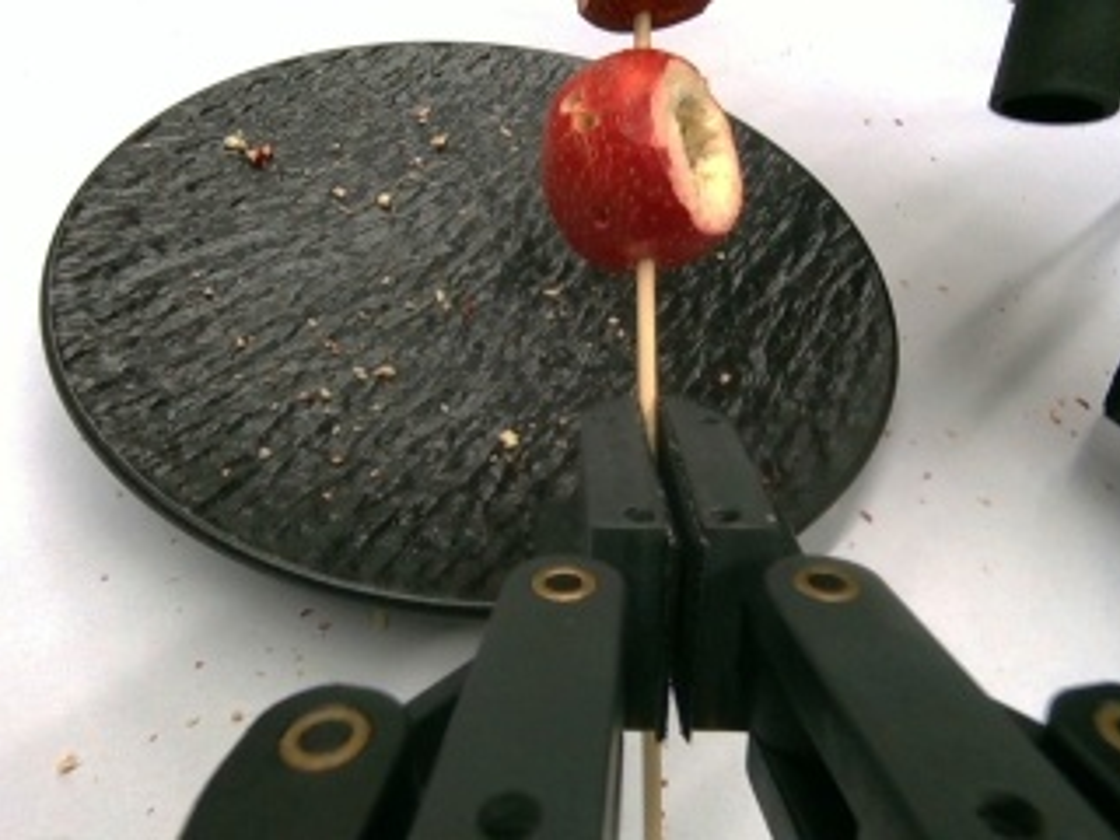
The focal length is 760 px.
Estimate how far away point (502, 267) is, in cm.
21.0
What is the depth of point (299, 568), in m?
0.13
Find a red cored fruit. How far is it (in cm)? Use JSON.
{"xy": [638, 166], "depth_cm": 9.5}
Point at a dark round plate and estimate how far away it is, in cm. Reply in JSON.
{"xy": [316, 330], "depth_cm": 18.3}
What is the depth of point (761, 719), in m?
0.07
